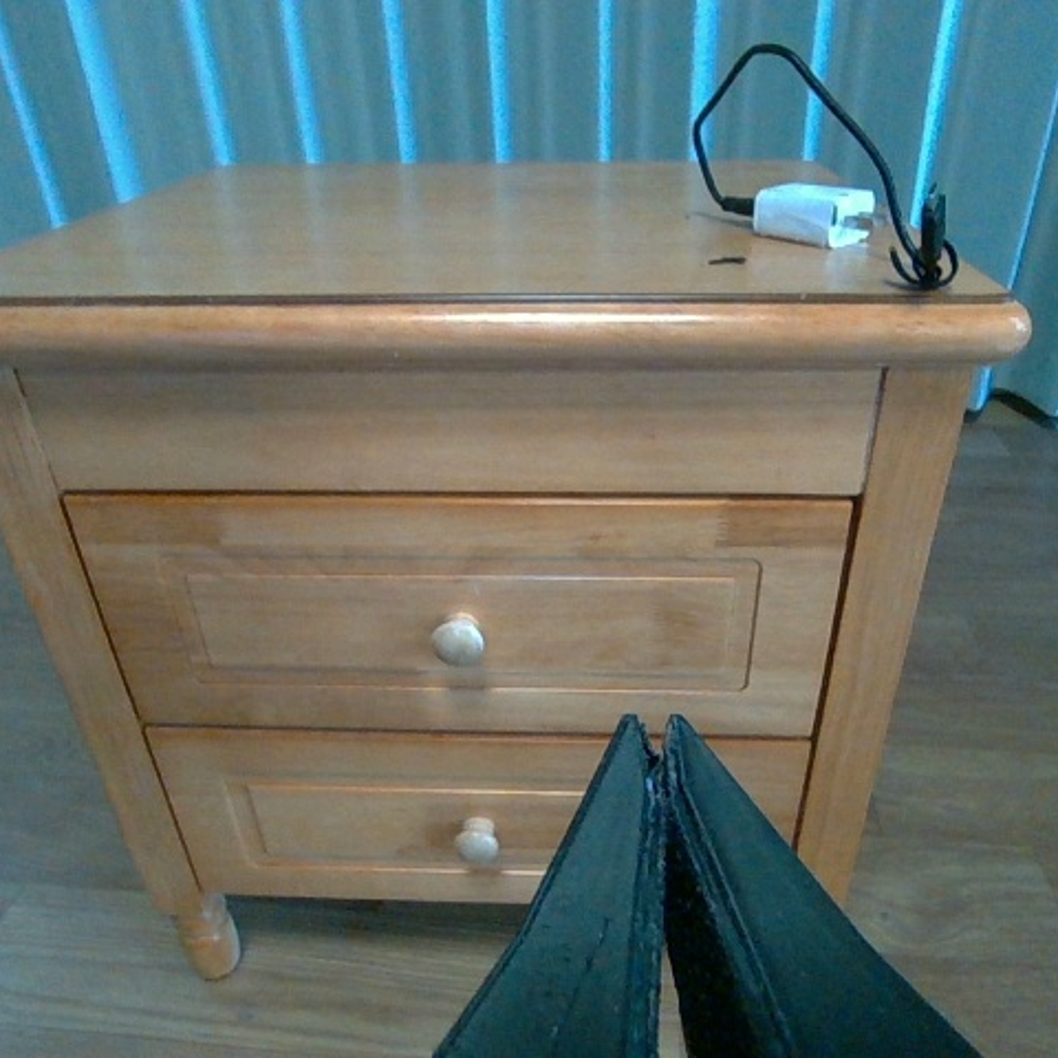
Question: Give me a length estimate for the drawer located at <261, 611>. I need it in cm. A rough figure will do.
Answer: Best guess, 37 cm.

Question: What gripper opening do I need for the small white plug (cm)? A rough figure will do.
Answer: 3 cm or so.

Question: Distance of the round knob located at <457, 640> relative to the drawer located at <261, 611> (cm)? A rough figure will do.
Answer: About 10 cm, straight-line.

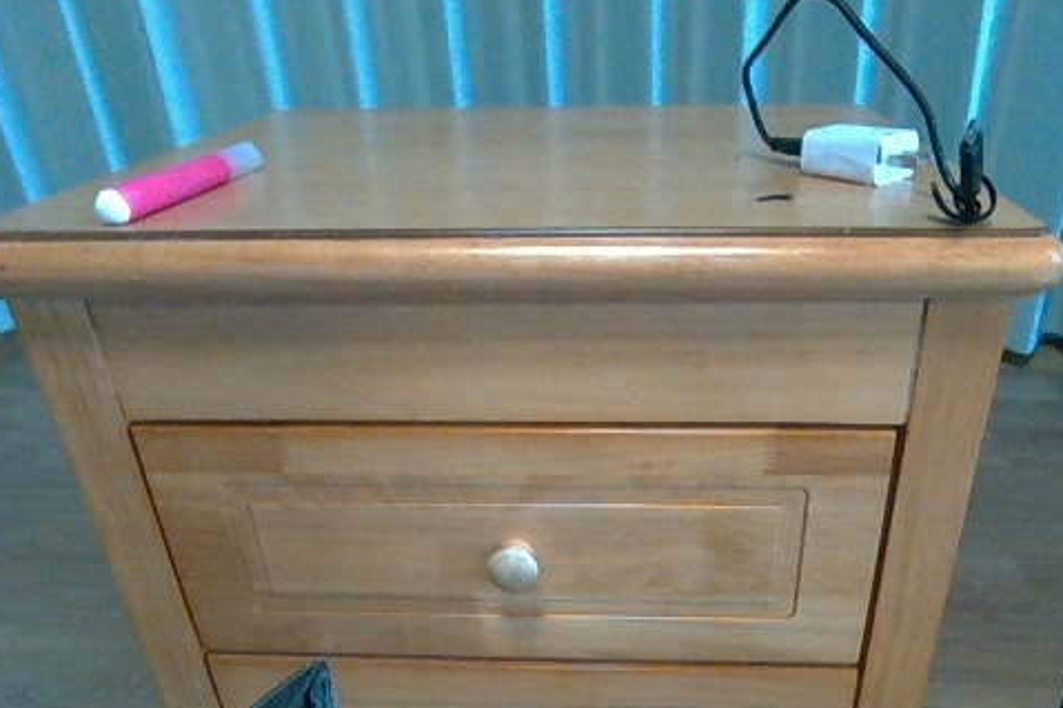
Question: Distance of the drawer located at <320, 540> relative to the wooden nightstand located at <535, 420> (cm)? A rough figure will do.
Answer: About 14 cm, straight-line.

